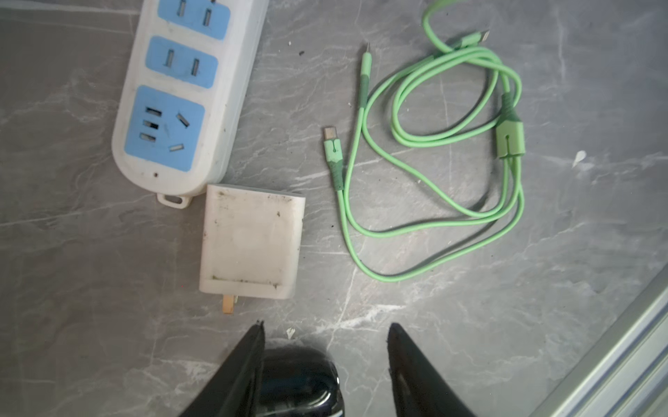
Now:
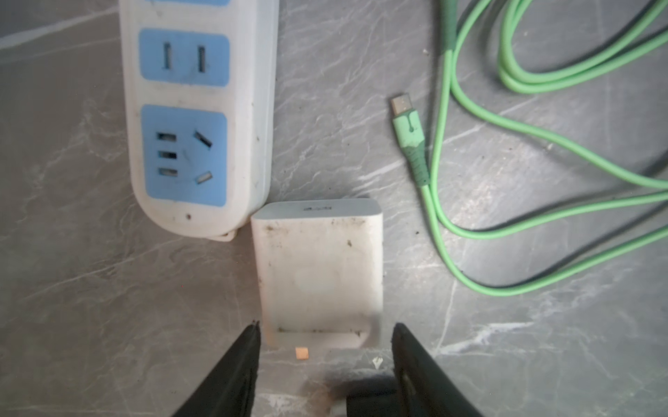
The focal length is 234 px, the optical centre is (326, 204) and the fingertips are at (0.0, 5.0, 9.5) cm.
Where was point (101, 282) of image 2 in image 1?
[35, 231]
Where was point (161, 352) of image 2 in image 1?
[82, 311]
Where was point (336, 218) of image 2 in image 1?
[271, 194]
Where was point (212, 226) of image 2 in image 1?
[174, 186]
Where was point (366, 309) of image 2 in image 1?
[284, 267]
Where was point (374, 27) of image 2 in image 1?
[319, 80]
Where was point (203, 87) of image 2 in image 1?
[192, 85]
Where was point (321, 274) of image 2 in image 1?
[254, 234]
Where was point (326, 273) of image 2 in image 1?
[258, 234]
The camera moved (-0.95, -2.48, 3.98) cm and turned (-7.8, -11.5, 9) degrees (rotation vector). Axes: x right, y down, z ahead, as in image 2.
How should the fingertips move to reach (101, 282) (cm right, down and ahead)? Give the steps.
Same point in image 1: (35, 231)
Lens distortion: small
Without the rotation = (35, 231) rotated by (7.8, 11.5, -9) degrees = (138, 230)
Disparity in y = 230 − 282 = -52 px
Pixels from centre = 230 − 204 = 26 px
Depth = (focal length × move down − pixels from centre × move ahead) ÷ disparity = (234 × (-2.48) − 26 × 3.98) ÷ (-52) = (-580.32 − 103.48) ÷ (-52) = -683.8 ÷ (-52) = 13.1 cm
Right of the camera ≈ -12.7 cm
Down from the camera ≈ 4.1 cm
Offset = (right, down, depth) − fingertips = (-12.7, 4.1, 13.1) − (0.0, 5.0, 9.5) = (-12.7, -0.9, 3.6) cm
Between the fingers? no
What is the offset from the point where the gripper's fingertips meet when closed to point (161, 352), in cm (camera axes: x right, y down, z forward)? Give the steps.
Same point in image 1: (82, 311)
Lens distortion: small
Without the rotation = (82, 311) rotated by (7.8, 11.5, -9) degrees = (186, 288)
Disparity in y = 288 − 352 = -64 px
Pixels from centre = 288 − 204 = 84 px
Depth = (focal length × move down − pixels from centre × move ahead) ÷ disparity = (234 × (-2.48) − 84 × 3.98) ÷ (-64) = (-580.32 − 334.32) ÷ (-64) = -914.64 ÷ (-64) = 14.3 cm
Right of the camera ≈ -10.1 cm
Down from the camera ≈ 8.5 cm
Offset = (right, down, depth) − fingertips = (-10.1, 8.5, 14.3) − (0.0, 5.0, 9.5) = (-10.1, 3.5, 4.8) cm
Between the fingers? no
